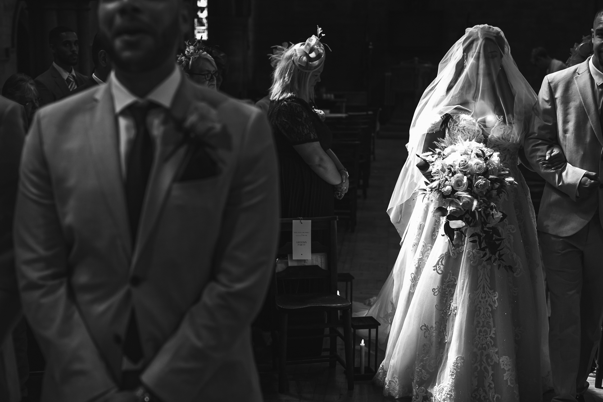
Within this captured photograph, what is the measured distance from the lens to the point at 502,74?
3.98 m

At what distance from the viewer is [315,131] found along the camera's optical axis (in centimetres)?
454

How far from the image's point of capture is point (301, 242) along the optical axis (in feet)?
14.2

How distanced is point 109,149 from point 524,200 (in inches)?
111

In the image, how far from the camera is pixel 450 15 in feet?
70.6

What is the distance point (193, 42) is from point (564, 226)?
3483 mm

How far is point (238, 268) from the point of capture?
1.68 m

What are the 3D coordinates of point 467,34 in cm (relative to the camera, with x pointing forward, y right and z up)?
(402, 88, 89)

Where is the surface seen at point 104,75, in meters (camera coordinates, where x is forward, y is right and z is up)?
(4.80, -1.23, 0.78)

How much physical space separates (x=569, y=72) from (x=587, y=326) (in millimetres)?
1216

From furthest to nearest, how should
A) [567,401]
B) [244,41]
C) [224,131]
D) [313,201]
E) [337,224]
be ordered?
[244,41] → [337,224] → [313,201] → [567,401] → [224,131]

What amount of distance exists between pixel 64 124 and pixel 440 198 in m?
2.42

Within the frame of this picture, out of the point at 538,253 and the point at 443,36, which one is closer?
the point at 538,253

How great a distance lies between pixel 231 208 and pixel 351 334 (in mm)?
2712

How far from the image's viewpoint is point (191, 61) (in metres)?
5.19

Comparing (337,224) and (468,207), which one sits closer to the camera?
(468,207)

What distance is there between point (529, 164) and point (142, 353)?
8.83 feet

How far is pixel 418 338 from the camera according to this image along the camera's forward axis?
3.97 metres

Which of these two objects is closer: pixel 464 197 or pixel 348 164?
pixel 464 197

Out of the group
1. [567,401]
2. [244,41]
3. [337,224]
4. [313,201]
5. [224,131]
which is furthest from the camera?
[244,41]

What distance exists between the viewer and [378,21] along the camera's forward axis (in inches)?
864

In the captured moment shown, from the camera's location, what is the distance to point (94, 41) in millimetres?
4773

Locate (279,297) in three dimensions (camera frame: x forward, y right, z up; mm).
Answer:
(4355, -126, -552)
